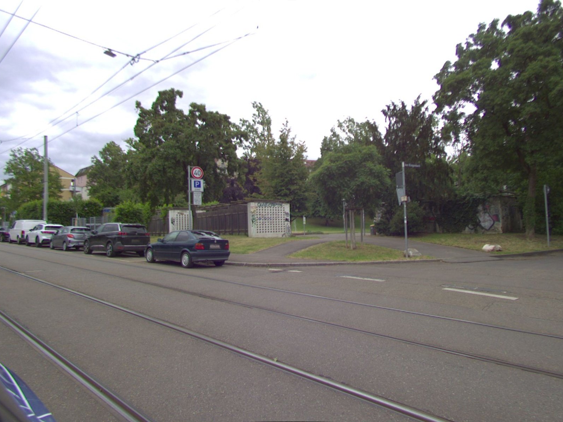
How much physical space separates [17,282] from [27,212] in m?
37.1

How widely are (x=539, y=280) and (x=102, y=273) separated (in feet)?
43.3

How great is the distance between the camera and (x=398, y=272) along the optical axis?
36.4ft

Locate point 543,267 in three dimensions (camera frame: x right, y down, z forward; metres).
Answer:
(8.61, 1.81, 11.24)

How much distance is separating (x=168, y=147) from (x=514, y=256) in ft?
57.7

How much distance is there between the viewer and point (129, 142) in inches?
3038

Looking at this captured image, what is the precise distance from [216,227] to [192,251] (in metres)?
16.3

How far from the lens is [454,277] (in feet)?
32.3

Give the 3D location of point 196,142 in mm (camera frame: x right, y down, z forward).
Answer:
(-4532, -3546, 18952)

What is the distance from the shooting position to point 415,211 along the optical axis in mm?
21795

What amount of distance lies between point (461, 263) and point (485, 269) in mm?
1434

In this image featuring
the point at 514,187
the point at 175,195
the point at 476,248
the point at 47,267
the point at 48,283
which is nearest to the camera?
the point at 48,283

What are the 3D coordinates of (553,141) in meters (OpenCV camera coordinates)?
(13.04, -3.25, 16.33)

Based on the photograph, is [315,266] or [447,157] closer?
[315,266]

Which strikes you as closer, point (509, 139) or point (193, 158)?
point (509, 139)

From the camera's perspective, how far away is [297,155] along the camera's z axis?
36.0 m

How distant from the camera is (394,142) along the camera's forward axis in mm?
23797

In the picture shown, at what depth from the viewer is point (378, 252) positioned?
16047 millimetres

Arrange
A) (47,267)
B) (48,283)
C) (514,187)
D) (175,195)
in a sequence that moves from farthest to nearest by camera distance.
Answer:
(514,187) → (175,195) → (47,267) → (48,283)

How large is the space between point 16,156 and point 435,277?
190 feet

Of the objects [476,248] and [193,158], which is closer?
[476,248]

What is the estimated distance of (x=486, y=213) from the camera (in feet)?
71.9

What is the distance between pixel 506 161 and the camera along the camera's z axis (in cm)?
1961
